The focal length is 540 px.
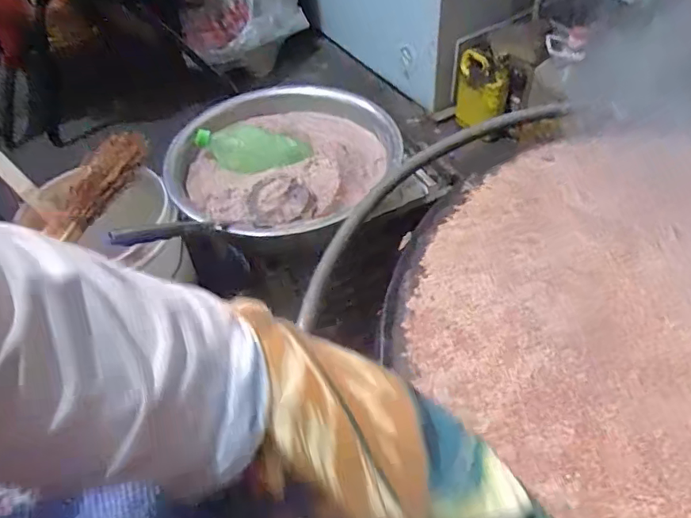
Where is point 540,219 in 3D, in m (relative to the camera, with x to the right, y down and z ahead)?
(0.207, -0.043, 0.572)

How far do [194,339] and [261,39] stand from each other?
64.30 inches

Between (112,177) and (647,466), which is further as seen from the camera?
(112,177)

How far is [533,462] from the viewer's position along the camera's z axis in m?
0.417

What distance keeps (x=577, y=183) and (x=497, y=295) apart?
0.181 meters

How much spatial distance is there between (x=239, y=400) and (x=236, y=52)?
65.94 inches

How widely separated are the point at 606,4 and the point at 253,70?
1.057m

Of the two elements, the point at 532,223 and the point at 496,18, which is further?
the point at 496,18

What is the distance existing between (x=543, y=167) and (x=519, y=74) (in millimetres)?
845

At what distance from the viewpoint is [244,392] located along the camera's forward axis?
0.781ft

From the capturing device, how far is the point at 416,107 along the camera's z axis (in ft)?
5.428

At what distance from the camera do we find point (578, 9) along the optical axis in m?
1.303

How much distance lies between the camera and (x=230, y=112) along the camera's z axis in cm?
108.4

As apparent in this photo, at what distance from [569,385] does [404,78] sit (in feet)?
4.671

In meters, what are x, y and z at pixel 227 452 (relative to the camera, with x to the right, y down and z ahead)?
(-0.052, 0.086, 0.238)

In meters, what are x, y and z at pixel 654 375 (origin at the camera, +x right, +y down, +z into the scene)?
(0.261, 0.098, 0.454)

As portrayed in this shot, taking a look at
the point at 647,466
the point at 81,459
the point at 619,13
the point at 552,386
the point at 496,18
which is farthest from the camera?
the point at 496,18

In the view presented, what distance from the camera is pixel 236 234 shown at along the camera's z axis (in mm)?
834

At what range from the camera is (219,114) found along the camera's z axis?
1.083 meters

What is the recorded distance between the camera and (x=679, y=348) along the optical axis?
466 millimetres

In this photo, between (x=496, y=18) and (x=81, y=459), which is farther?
(x=496, y=18)

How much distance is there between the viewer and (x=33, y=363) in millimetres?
191

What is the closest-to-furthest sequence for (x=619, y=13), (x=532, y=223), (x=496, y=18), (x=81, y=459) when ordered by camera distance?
(x=81, y=459) → (x=532, y=223) → (x=619, y=13) → (x=496, y=18)
